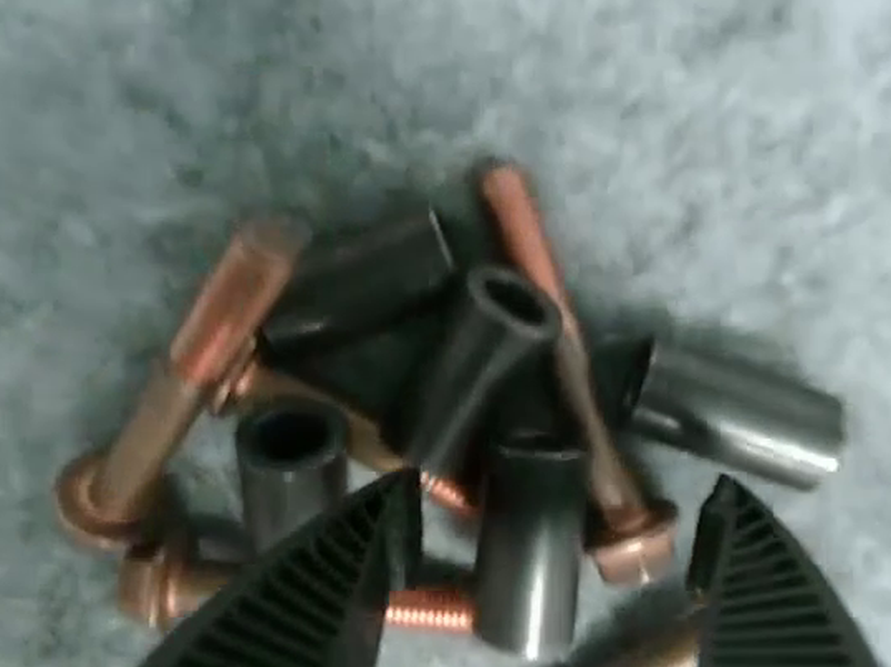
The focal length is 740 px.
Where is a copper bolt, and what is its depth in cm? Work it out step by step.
Pixel: (633, 550)
Edge pixels: (523, 174), (648, 579)
Size in the image = sqrt((648 - 523)^2 + (579 - 174)^2) = 424 px
True size ≈ 7.8 cm
Distance from the camera = focal length * true size / size in the image = 740 * 7.8 / 424 = 13.6 cm
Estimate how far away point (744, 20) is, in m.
0.13
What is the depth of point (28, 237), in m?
0.14
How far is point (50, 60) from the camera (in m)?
0.14
